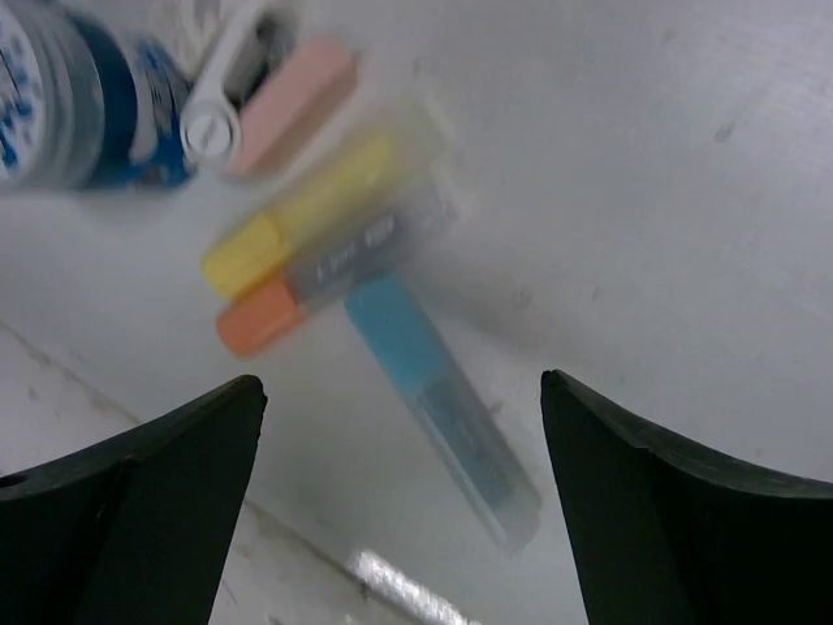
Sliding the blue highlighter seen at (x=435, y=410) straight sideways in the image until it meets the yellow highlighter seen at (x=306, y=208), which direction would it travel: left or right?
left
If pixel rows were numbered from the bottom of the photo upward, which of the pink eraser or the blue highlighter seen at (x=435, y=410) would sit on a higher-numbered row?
the pink eraser
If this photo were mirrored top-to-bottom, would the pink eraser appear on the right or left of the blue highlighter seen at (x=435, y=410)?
left
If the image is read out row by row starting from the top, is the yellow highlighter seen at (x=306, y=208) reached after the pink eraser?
yes
